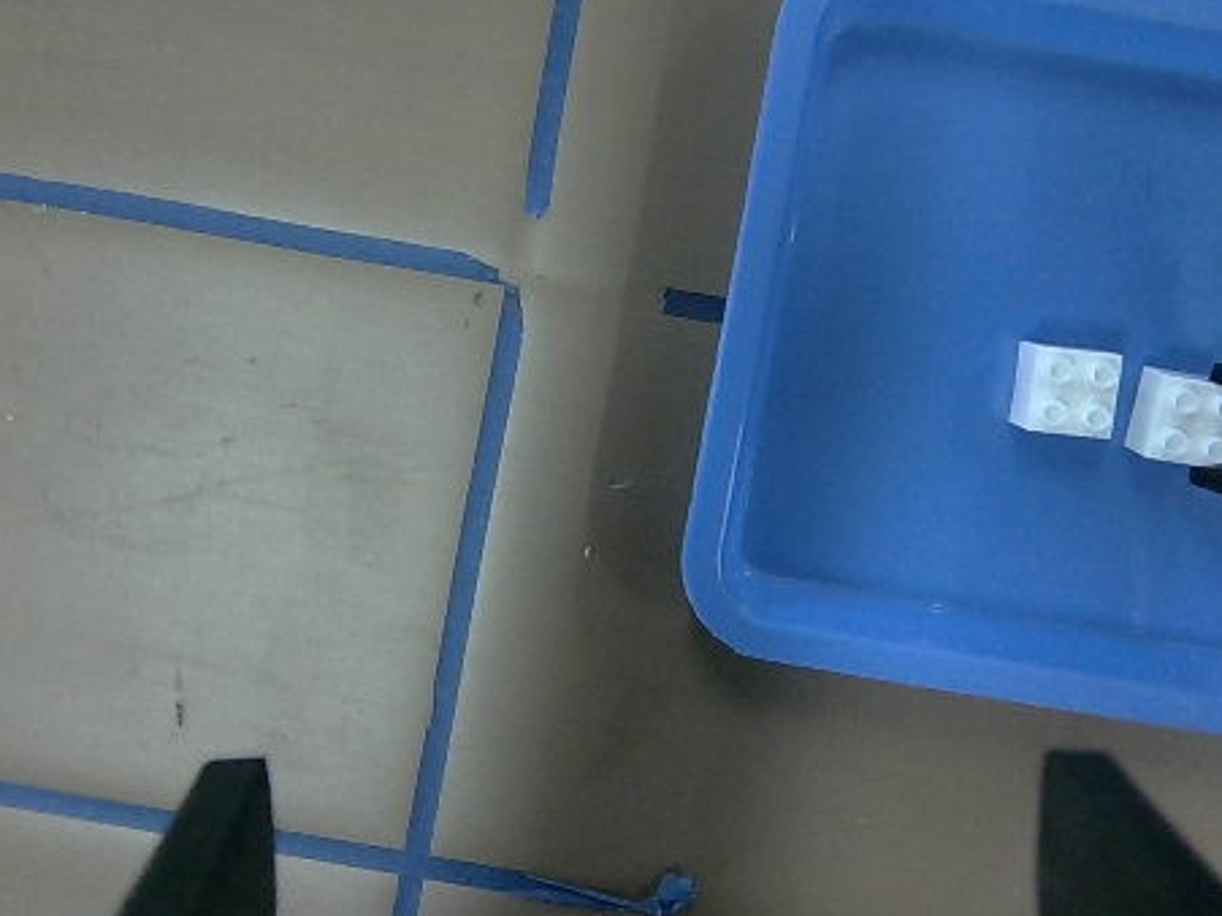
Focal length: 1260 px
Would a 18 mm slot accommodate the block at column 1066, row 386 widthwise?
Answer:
no
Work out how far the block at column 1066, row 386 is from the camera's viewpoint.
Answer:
465 mm
